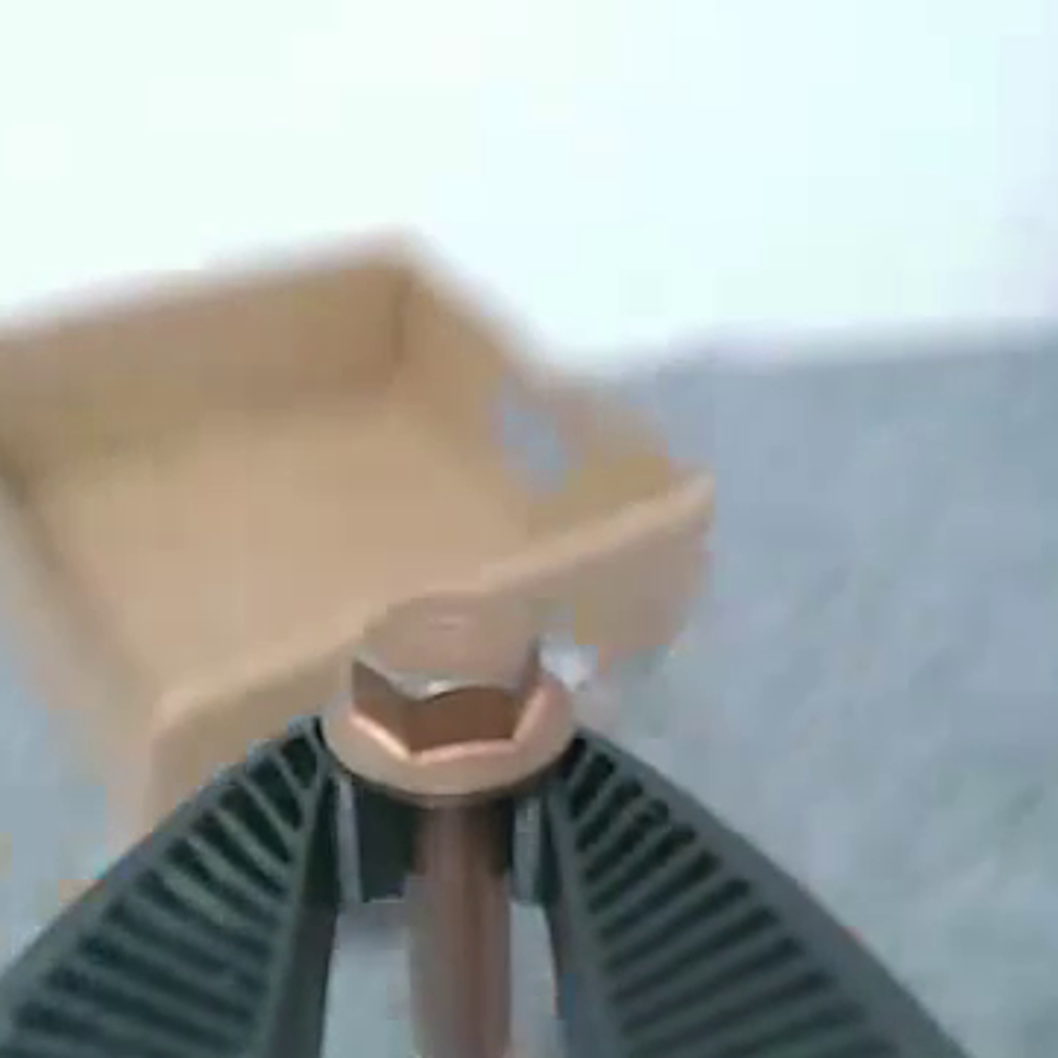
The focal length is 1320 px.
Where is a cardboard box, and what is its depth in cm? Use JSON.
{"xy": [197, 473], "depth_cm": 50.6}
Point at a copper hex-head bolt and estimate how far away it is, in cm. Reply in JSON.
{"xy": [452, 710], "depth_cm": 10.7}
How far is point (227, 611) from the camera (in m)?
0.449
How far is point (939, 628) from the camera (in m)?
0.495
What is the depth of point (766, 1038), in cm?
8.3
